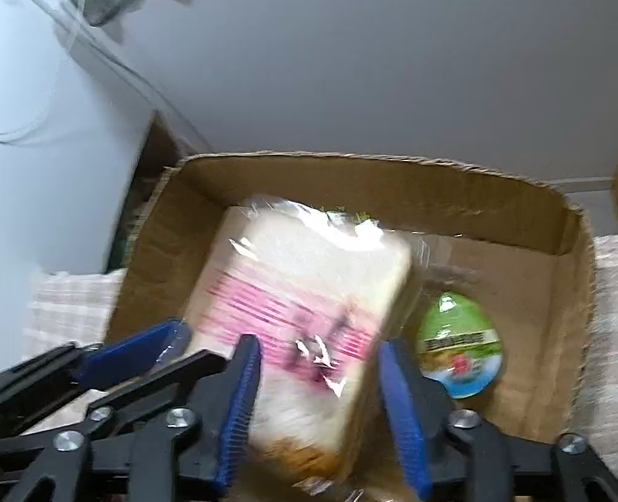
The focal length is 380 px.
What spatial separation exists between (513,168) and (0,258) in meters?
0.980

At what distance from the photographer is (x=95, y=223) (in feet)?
1.872

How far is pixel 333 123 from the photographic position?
710 millimetres

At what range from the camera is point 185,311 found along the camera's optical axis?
0.899 feet

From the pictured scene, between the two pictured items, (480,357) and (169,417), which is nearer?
(169,417)

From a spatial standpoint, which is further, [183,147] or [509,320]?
[183,147]

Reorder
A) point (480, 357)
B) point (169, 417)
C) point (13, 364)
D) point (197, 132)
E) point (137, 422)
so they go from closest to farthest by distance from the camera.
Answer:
1. point (169, 417)
2. point (137, 422)
3. point (480, 357)
4. point (13, 364)
5. point (197, 132)

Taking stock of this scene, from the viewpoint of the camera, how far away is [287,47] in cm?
54.3

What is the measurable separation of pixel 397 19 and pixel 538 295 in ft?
1.533

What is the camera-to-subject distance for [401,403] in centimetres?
9.0

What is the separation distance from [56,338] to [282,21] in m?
0.532

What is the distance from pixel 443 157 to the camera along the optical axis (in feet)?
2.476

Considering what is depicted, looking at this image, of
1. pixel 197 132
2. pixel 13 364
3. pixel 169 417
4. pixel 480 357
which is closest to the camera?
pixel 169 417

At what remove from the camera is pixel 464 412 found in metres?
0.077

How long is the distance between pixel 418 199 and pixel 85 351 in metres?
0.183

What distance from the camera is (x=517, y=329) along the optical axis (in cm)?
17.1

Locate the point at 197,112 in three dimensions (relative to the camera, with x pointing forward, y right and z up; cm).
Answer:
(71.4, -22.9, 28.2)

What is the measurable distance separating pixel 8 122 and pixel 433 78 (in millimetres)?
685

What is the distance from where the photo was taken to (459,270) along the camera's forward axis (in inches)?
7.69

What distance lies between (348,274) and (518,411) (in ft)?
0.369

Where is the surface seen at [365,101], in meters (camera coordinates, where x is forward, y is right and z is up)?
(0.642, 0.102, 0.270)

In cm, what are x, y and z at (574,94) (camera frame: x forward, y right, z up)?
(51.1, 47.5, 28.2)

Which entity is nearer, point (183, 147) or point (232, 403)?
point (232, 403)
